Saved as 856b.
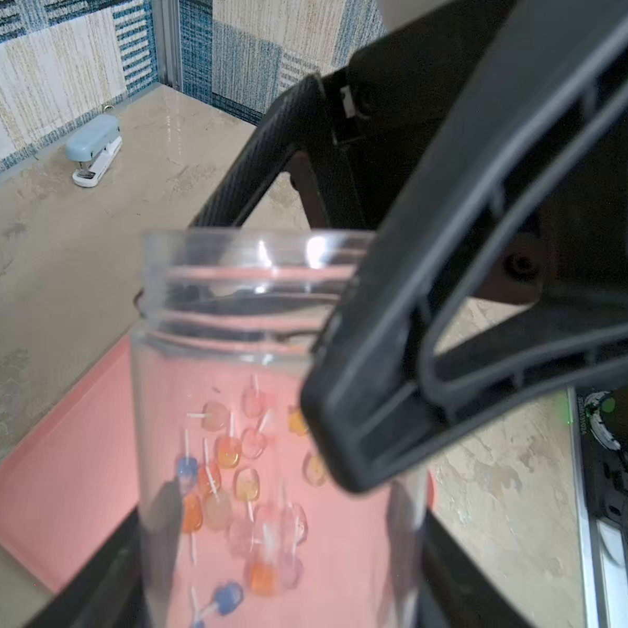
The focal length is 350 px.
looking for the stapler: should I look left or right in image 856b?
left

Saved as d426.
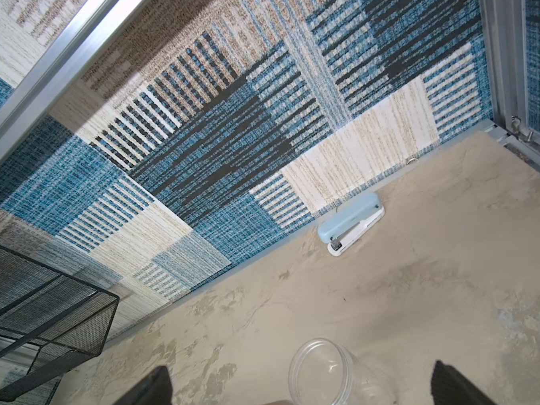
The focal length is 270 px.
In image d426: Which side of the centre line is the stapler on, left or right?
right

